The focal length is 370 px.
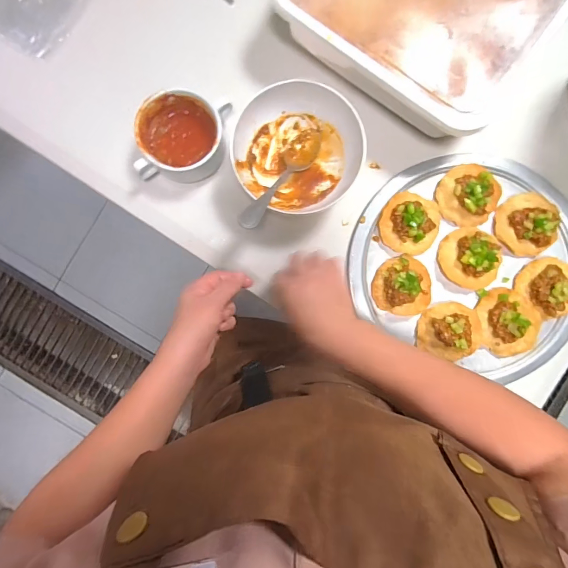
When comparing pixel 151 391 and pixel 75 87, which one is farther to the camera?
pixel 75 87

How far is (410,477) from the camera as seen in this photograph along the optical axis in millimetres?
210

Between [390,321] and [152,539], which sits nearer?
[152,539]

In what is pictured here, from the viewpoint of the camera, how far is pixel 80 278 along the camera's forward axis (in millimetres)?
1320

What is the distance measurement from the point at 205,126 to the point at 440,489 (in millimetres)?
472

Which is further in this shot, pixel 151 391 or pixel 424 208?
pixel 424 208

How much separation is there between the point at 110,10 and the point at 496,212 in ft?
1.997

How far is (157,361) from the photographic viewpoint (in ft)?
1.186

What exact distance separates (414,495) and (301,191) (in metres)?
0.383

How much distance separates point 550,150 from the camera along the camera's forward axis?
52.3 centimetres

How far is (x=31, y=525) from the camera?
27.6cm

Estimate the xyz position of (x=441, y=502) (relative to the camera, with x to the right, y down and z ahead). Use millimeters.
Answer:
(85, 117, 198)

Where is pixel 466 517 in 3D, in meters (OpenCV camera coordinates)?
(0.094, 0.121, 0.191)

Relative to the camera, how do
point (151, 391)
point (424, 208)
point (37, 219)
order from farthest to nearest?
point (37, 219) > point (424, 208) > point (151, 391)

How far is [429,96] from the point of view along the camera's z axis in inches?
17.15

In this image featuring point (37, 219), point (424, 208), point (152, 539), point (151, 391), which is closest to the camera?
point (152, 539)

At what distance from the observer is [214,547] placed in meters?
0.178

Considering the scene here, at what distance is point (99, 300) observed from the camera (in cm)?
132.5

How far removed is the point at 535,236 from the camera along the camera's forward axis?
487 millimetres

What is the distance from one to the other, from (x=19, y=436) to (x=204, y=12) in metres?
1.738

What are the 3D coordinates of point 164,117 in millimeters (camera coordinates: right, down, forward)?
(-159, -222, 493)

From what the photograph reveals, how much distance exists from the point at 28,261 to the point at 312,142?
128.4 cm

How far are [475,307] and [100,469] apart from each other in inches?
18.47
